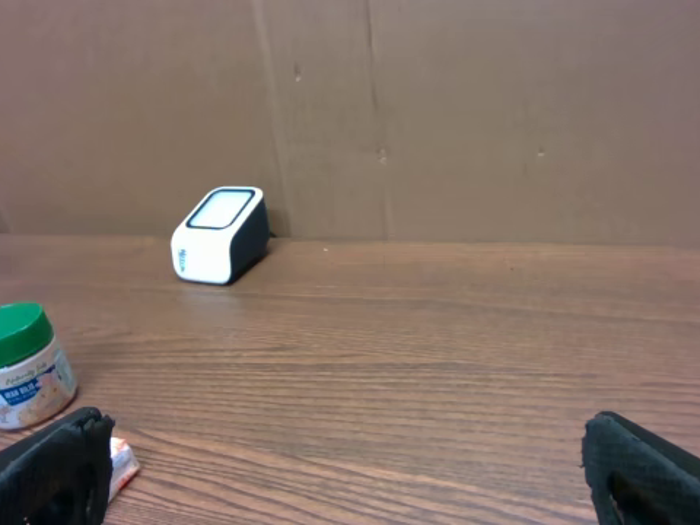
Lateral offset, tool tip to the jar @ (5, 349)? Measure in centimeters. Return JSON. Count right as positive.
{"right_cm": -26.7}
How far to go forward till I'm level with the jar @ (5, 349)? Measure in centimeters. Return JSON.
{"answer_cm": 21.8}
